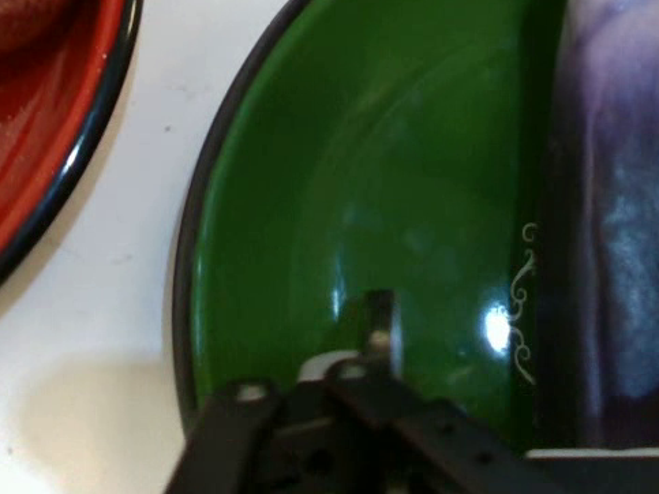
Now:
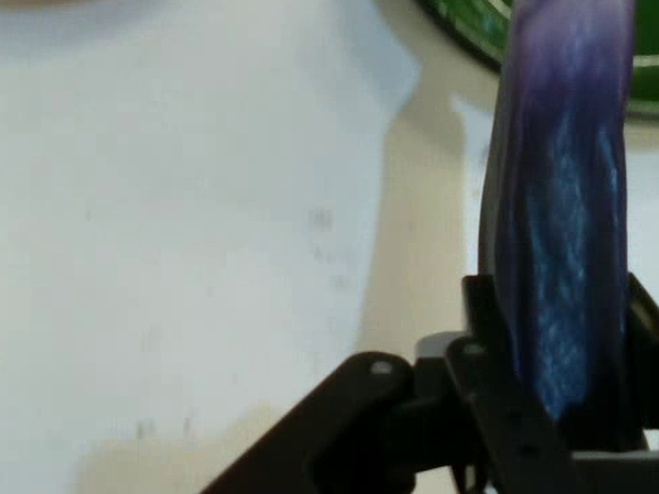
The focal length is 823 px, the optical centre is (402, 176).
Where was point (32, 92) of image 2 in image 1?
out of view
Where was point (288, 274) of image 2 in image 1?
out of view
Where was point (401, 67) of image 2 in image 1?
out of view
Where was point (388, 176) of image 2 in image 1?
out of view
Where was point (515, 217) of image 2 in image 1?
moved
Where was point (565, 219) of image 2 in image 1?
moved
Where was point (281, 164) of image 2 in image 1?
out of view
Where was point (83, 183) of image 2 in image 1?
out of view
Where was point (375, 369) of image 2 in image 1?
on the gripper
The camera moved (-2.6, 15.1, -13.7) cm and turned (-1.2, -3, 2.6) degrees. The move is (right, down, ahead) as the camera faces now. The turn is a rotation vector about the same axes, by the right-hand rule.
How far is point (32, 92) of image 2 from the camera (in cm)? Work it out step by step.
Same point in image 1: out of view, so can't triangulate
Depth ≈ 32.9 cm
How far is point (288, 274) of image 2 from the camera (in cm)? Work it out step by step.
Same point in image 1: out of view, so can't triangulate
Depth ≈ 31.8 cm
